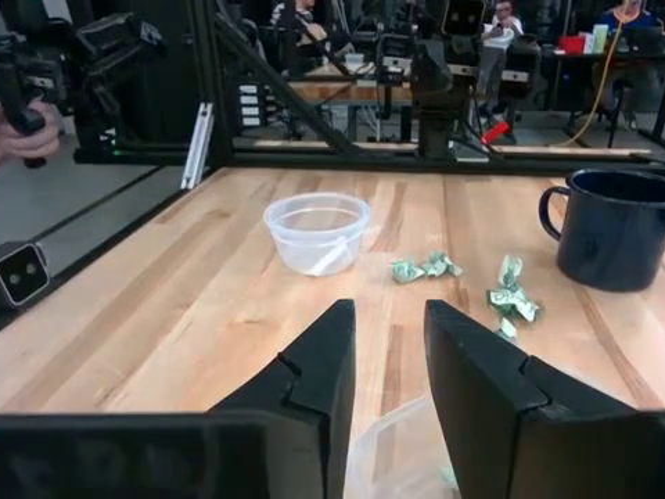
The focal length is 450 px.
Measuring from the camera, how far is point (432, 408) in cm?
29.6

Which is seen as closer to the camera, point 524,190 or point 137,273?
point 137,273

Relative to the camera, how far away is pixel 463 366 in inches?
3.13

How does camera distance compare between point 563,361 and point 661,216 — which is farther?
point 661,216

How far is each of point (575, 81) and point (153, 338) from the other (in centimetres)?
402.3

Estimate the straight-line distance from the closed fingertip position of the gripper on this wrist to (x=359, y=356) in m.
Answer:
0.25

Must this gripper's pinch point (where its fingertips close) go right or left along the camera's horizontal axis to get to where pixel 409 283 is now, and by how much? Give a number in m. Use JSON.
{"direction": "right", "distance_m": 0.059}

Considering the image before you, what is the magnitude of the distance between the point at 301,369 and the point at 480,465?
0.03 m

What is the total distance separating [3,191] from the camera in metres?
3.19

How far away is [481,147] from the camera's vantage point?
2.447 feet

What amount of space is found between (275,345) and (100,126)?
2.257ft

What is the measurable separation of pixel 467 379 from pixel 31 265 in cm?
45.8

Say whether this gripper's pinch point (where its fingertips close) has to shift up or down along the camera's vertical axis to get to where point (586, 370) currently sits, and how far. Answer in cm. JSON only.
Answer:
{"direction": "down", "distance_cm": 7.0}

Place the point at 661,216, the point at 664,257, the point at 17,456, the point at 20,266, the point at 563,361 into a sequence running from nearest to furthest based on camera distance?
the point at 17,456 → the point at 563,361 → the point at 661,216 → the point at 20,266 → the point at 664,257

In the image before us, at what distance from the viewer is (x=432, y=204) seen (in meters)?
0.62

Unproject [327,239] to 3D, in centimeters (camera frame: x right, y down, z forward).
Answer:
(-0.4, -1.0, 43.3)

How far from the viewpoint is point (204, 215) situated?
611mm

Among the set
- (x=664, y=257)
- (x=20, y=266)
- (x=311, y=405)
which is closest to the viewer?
(x=311, y=405)

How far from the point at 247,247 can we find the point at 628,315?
0.39 metres

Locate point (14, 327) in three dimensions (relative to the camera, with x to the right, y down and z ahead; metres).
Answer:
(-0.272, 0.067, 0.400)

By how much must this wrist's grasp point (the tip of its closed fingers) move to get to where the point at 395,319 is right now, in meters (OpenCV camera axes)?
(0.038, 0.042, 0.280)

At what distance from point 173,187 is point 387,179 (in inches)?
13.16

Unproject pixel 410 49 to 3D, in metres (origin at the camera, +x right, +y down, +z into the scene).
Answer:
(0.087, -0.222, 0.495)

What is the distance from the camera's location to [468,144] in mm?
742

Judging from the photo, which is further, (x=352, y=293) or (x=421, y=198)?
(x=421, y=198)

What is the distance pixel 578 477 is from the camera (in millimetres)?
47

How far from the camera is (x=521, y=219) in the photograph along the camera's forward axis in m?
0.56
